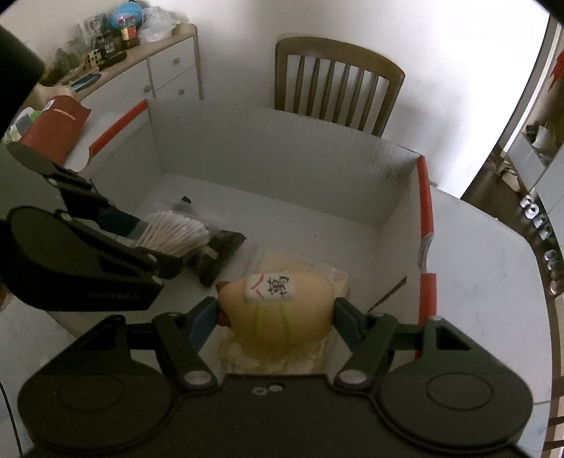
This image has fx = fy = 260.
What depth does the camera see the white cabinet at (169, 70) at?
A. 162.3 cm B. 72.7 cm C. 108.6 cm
B.
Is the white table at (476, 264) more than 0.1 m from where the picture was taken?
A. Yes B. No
A.
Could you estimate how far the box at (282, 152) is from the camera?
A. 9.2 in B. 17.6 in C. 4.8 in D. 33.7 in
A.
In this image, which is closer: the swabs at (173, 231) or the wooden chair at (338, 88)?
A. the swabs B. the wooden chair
A.
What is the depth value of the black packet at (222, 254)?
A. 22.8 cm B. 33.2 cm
A.
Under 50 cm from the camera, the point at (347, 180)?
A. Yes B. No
A.
